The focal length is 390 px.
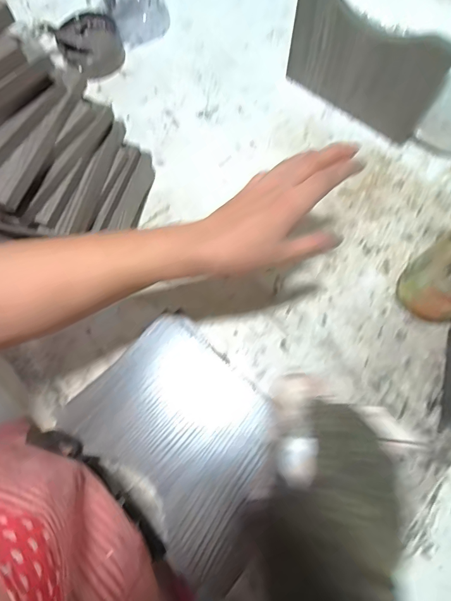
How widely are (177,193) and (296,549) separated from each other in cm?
40.2

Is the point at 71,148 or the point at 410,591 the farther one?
the point at 410,591

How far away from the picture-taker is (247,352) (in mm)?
438

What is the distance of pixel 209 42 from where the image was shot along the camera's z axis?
57.7 cm

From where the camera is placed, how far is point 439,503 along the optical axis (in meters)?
0.414

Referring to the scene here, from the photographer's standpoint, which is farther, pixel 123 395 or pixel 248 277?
pixel 248 277

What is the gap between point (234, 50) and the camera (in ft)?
1.873

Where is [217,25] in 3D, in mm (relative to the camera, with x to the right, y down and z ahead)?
(-12, -443, 587)

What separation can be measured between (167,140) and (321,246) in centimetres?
30.7

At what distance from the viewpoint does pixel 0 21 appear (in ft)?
0.862

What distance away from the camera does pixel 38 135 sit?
0.324 metres

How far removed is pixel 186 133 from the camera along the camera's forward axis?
20.80 inches

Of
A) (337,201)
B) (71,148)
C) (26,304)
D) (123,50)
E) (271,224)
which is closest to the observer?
(26,304)

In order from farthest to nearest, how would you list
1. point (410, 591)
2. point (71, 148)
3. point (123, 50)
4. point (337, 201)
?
point (123, 50)
point (337, 201)
point (410, 591)
point (71, 148)

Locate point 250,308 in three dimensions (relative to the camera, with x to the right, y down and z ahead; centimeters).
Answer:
(2.8, 0.8, 45.2)

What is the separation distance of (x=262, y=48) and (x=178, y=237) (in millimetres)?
447

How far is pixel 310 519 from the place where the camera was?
0.787ft

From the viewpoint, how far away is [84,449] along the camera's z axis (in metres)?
0.349

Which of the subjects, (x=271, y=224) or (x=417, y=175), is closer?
(x=271, y=224)

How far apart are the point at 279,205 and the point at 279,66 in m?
0.379

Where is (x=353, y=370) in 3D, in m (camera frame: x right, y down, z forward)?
(0.140, 0.074, 0.434)

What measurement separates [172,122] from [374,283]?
0.351 metres

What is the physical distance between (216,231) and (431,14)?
1.268ft
